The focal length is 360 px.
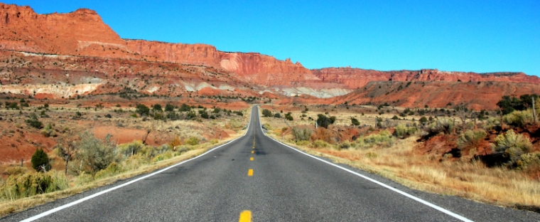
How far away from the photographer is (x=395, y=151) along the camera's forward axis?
821 inches

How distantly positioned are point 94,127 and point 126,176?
34441 mm

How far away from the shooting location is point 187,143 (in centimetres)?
3272

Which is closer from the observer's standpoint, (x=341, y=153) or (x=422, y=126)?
(x=341, y=153)

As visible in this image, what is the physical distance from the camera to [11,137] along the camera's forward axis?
2938cm

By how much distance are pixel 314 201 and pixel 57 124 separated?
44.0 meters

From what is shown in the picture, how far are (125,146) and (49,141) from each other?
11.5m

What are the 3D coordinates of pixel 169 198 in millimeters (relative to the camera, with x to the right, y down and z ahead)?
(-1907, 1651, 6789)

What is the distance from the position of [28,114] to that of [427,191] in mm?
57827

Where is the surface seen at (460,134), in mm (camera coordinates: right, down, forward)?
(9602, 1167, 18078)

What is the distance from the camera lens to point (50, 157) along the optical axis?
83.6ft

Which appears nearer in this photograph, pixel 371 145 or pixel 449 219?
pixel 449 219

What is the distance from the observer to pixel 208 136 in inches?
1860

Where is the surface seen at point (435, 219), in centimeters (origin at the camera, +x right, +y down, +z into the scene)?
(234, 153, 507)

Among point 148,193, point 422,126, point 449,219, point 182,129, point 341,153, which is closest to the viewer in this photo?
point 449,219

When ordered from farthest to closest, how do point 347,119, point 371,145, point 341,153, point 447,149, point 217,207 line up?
point 347,119
point 371,145
point 341,153
point 447,149
point 217,207

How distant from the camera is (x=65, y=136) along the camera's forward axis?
35594 mm

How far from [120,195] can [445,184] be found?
24.5ft

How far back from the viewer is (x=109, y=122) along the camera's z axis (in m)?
47.8

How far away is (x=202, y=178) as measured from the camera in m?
9.56

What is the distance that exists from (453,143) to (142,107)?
207 feet

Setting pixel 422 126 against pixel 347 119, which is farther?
pixel 347 119

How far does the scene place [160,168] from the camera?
1204cm
